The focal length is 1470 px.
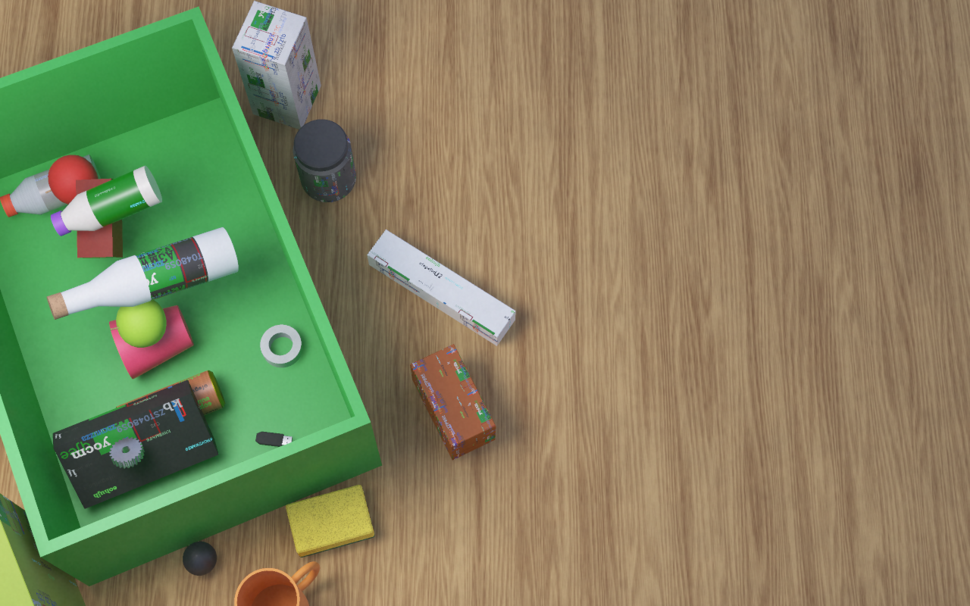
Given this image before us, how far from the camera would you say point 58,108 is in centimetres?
194.6

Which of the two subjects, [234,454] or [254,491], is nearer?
[254,491]

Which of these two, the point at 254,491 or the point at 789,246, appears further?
the point at 789,246

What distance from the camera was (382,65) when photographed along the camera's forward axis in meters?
2.111

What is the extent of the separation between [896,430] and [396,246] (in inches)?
27.80

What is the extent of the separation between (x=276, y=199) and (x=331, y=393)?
29.0 cm

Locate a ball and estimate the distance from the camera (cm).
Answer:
(199, 558), 183.2 cm

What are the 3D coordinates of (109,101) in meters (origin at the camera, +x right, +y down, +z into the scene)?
(-0.507, -0.271, 1.981)

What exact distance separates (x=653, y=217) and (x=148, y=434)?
0.740m

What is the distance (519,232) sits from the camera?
6.645 ft

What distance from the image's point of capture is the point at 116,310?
78.02 inches

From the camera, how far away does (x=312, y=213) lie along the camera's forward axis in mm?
2033

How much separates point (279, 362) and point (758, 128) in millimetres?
749

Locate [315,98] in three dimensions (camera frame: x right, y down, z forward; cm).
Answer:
(-24.1, -29.2, 209.1)

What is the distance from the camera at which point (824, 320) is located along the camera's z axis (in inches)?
78.14

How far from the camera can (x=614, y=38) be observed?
212.7 centimetres

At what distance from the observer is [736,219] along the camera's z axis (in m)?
2.034

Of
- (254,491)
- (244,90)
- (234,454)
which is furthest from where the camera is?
(244,90)
